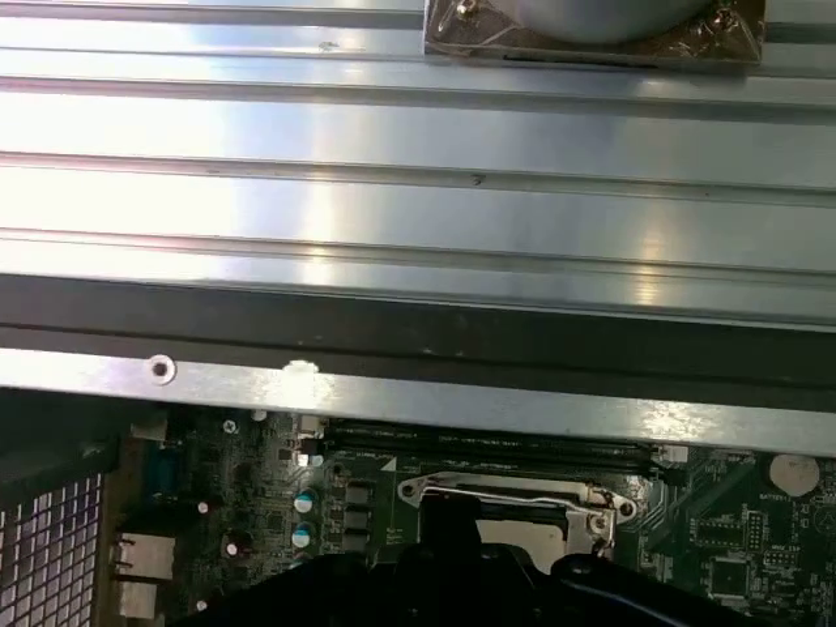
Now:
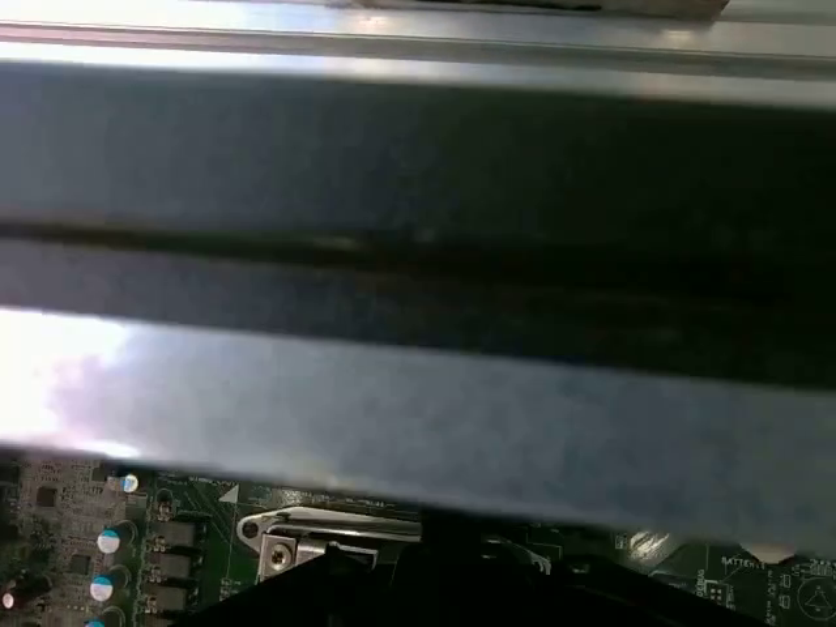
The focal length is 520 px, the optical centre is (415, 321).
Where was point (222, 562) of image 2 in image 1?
[387, 516]
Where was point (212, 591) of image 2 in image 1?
[380, 537]
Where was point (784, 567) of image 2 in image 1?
[804, 499]
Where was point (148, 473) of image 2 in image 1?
[324, 452]
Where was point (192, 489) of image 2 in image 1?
[359, 462]
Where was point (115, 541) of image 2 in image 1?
[308, 503]
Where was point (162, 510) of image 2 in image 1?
[337, 478]
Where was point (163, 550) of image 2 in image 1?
[340, 509]
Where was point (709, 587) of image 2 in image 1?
[751, 515]
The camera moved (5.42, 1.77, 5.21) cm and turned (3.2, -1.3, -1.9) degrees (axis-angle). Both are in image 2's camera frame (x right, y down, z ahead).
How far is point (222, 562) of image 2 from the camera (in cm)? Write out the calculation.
Match in image 1: (387, 516)
Lens distortion: small
Without the rotation = (387, 516) rotated by (-3.2, 1.3, 1.9) degrees = (391, 549)
Disparity in x = 391 - 222 = 169 px
Pixels from centre = 391 - 415 = -24 px
Depth = (focal length * move right - pixels from centre * move ahead) / disparity = (520 * 5.42 - (-24) * 5.21) / 169 = (2818.4 - (-125.04)) / 169 = 2943.44 / 169 = 17.4 cm
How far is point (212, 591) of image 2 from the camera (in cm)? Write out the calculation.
Match in image 1: (380, 537)
Lens distortion: small
Without the rotation = (380, 537) rotated by (-3.2, 1.3, 1.9) degrees = (383, 570)
Disparity in x = 383 - 212 = 171 px
Pixels from centre = 383 - 415 = -32 px
Depth = (focal length * move right - pixels from centre * move ahead) / disparity = (520 * 5.42 - (-32) * 5.21) / 171 = (2818.4 - (-166.72)) / 171 = 2985.12 / 171 = 17.5 cm
